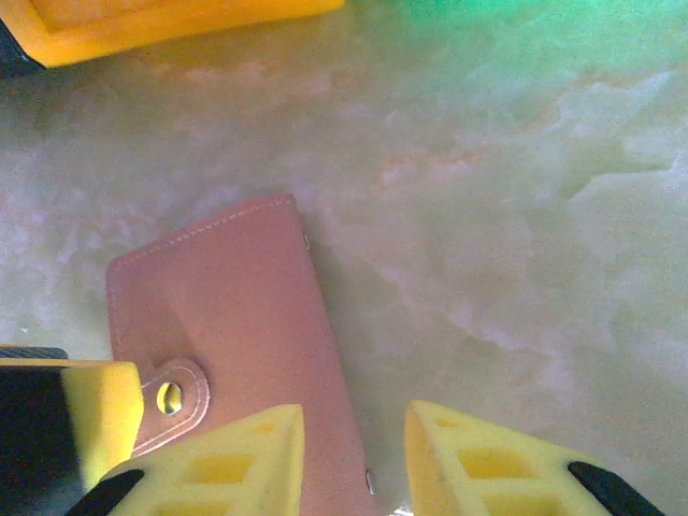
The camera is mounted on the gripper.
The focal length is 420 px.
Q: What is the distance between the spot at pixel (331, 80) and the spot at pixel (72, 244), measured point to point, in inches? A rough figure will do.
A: 5 in
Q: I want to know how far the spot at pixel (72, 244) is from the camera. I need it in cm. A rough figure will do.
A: 18 cm
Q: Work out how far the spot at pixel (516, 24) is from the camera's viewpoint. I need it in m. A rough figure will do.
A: 0.13 m
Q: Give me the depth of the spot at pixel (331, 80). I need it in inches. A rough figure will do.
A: 6 in
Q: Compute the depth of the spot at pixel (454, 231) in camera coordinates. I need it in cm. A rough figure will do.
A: 13 cm
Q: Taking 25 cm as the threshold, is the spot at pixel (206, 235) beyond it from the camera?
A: Nope
